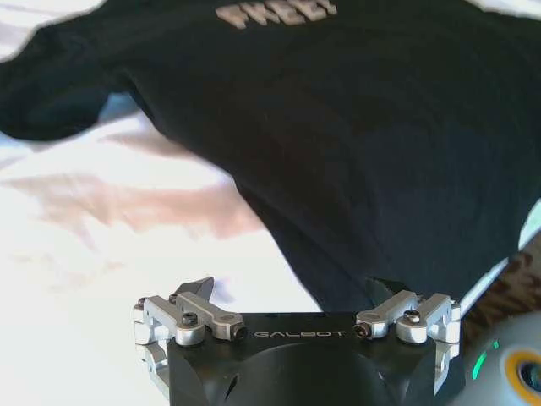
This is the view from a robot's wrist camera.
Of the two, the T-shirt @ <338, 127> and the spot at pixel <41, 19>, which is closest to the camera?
the T-shirt @ <338, 127>
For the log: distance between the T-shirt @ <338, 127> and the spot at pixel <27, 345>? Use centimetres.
28.0 centimetres
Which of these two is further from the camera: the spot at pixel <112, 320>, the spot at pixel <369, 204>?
the spot at pixel <369, 204>
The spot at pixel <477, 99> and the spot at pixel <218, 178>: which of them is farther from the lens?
the spot at pixel <477, 99>
